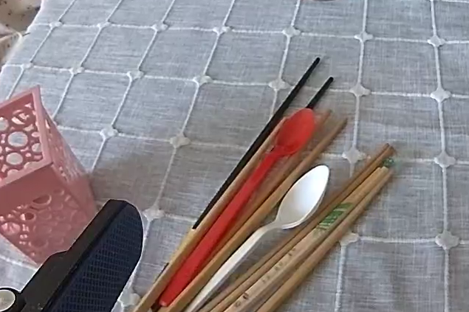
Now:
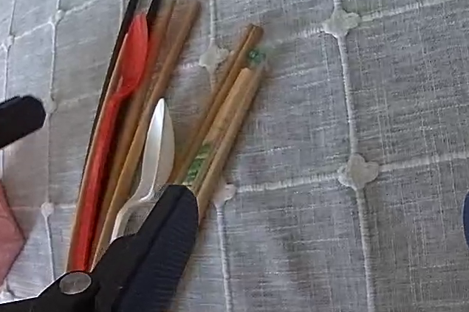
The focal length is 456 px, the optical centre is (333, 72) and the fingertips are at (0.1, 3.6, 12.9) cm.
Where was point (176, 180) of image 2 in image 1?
[314, 221]
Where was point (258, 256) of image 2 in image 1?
[369, 281]
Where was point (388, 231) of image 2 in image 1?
[461, 276]
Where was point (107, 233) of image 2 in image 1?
[235, 245]
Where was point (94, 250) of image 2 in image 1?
[214, 254]
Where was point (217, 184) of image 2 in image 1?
[346, 232]
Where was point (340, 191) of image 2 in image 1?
[435, 248]
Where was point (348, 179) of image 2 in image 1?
[442, 242]
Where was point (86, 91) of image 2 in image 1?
[226, 143]
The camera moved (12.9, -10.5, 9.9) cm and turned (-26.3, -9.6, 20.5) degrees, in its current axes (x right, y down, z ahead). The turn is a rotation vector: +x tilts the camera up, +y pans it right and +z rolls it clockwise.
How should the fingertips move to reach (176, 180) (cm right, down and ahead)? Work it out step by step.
In image 1: (314, 221)
Lens distortion: noticeable, but triangulation still works here
Corrected for the turn = (314, 221) rotated by (26.3, 9.6, -20.5) degrees = (405, -6)
Parallax in x = 405 − 176 = 229 px
Pixels from centre = 405 − 333 = 72 px
Depth = (focal length × move right − pixels from centre × move ahead) / parallax = (456 × 12.9 − 72 × 9.9) / 229 = (5882.4 − 712.8) / 229 = 5169.6 / 229 = 22.6 cm
Right of the camera ≈ -8.3 cm
Down from the camera ≈ 5.7 cm
From the fingertips = (right, down, depth) − fingertips = (-8.3, 5.7, 22.6) − (0.1, 3.6, 12.9) = (-8.4, 2.1, 9.7) cm
Would the fingertips close on that exact spot? no
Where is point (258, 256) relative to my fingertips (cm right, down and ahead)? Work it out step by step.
In image 1: (369, 281)
Lens distortion: noticeable, but triangulation still works here
Corrected for the turn = (369, 281) rotated by (26.3, 9.6, -20.5) degrees = (473, 28)
Parallax in y = 28 − 256 = -228 px
Pixels from centre = 28 − 72 = -44 px
Depth = (focal length × move down − pixels from centre × move ahead) / parallax = (456 × (-10.5) − (-44) × 9.9) / (-228) = (-4788 − (-435.6)) / (-228) = -4352.4 / (-228) = 19.1 cm
Right of the camera ≈ -3.3 cm
Down from the camera ≈ 8.2 cm
From the fingertips = (right, down, depth) − fingertips = (-3.3, 8.2, 19.1) − (0.1, 3.6, 12.9) = (-3.4, 4.6, 6.2) cm
Would the fingertips close on that exact spot? no
